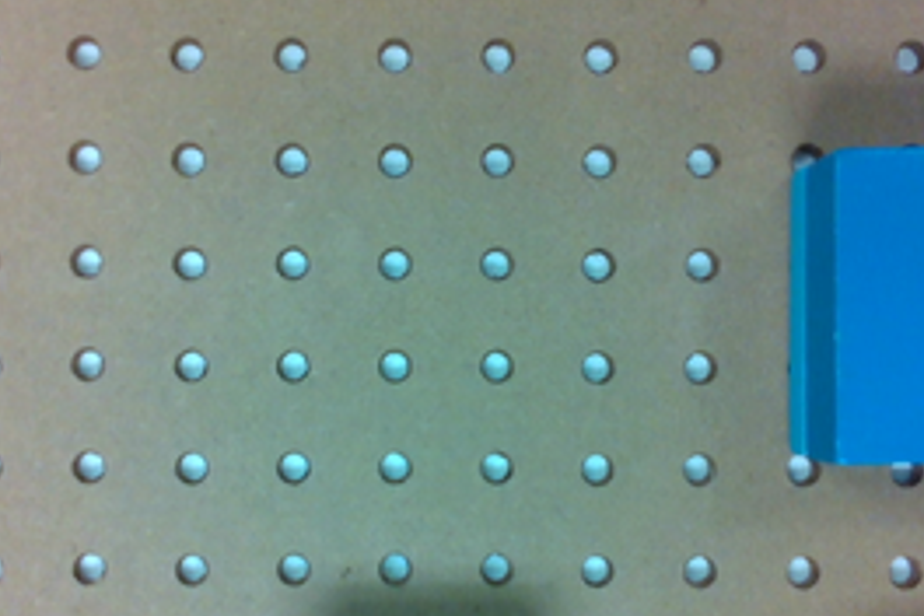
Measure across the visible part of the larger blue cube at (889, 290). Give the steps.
Real span ≈ 6.8 cm
Opposite edges: (889, 148), (889, 463)
Span in the image = 463 - 148 = 315 px
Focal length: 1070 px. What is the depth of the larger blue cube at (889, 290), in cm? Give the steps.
Depth = focal length * real span / span in the image = 1070 * 6.8 / 315 = 23.1 cm
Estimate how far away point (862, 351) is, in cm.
23.5
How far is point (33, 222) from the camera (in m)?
0.26
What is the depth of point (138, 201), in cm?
26.0
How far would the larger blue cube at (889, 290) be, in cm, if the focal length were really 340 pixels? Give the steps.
Depth = focal length * real span / span in the image = 340 * 6.8 / 315 = 7.3 cm
